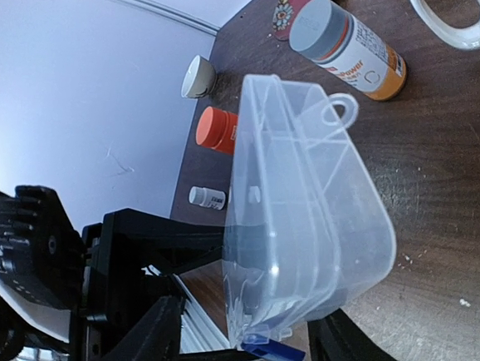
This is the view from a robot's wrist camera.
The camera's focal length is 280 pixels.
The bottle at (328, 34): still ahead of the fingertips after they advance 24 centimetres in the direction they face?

no

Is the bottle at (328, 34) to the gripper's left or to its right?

right

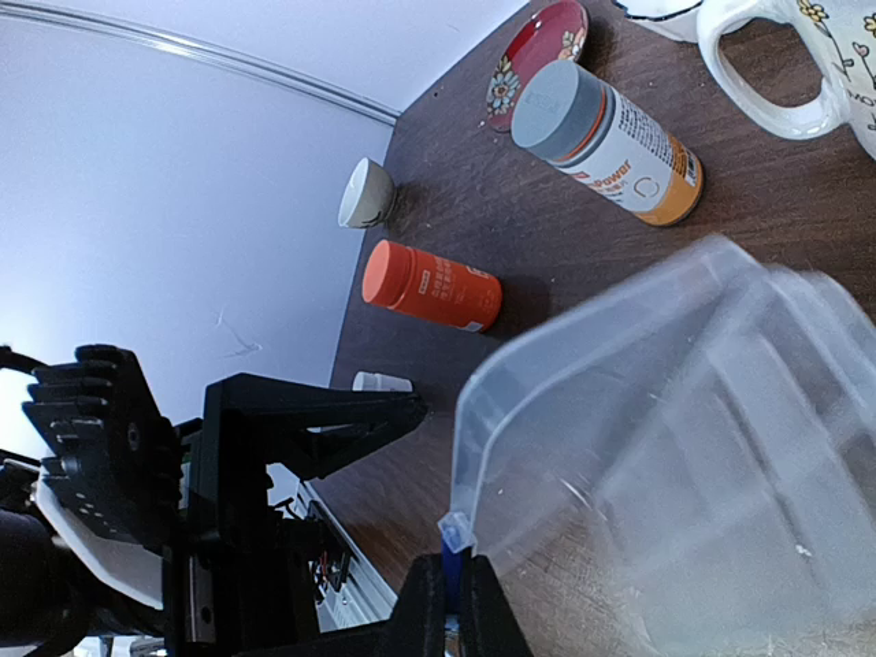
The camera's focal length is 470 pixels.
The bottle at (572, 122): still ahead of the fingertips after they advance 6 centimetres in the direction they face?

yes

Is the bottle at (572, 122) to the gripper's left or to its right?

right

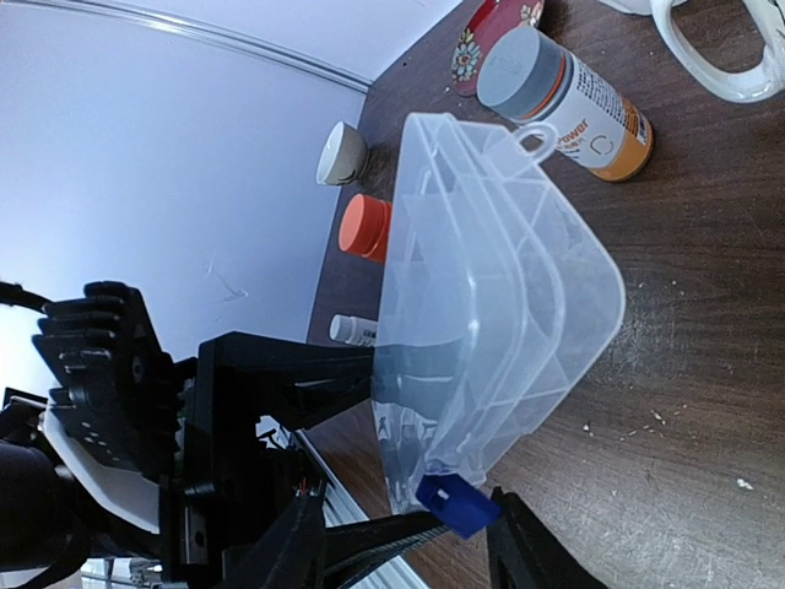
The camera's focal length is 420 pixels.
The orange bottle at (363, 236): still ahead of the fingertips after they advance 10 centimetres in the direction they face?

yes

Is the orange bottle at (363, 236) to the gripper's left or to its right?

left

